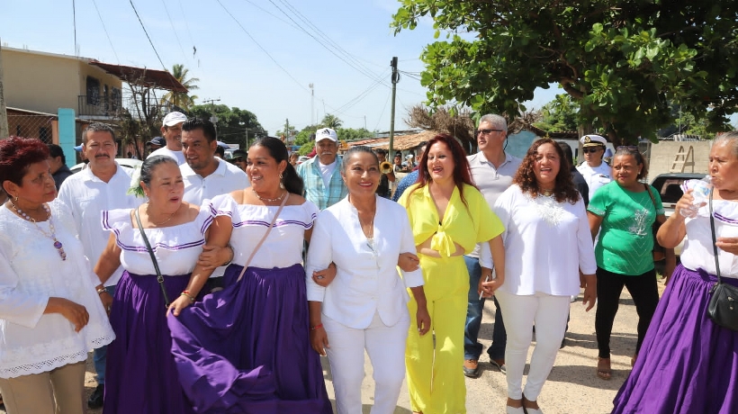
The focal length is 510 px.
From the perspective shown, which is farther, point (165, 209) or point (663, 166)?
point (663, 166)

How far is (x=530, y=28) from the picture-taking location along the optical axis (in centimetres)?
693

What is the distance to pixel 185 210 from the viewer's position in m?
2.97

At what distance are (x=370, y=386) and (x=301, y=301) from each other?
1.58m

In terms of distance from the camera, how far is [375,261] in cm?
291

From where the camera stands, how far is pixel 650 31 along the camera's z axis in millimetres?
5855

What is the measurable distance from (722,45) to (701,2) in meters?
0.85

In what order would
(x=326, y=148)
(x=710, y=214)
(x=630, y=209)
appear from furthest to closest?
(x=326, y=148) > (x=630, y=209) > (x=710, y=214)

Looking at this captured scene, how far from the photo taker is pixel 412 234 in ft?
10.3

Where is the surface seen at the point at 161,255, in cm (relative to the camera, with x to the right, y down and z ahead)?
(-115, 27, 283)

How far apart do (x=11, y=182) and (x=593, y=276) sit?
359cm

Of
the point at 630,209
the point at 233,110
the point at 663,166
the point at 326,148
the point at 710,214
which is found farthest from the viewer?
the point at 233,110

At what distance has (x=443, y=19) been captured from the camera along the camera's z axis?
763 centimetres

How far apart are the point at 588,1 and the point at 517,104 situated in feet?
5.14

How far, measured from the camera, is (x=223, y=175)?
12.9 ft

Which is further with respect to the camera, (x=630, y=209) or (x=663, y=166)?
(x=663, y=166)

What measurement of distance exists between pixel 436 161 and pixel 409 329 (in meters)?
1.12

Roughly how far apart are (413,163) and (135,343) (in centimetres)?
2062

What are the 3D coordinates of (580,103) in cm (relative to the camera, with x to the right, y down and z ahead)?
(287, -139, 688)

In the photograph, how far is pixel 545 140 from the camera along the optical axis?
357cm

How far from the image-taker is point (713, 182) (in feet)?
9.70

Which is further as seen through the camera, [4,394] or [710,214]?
[710,214]

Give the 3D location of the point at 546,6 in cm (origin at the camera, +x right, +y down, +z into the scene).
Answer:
(241, -272, 689)
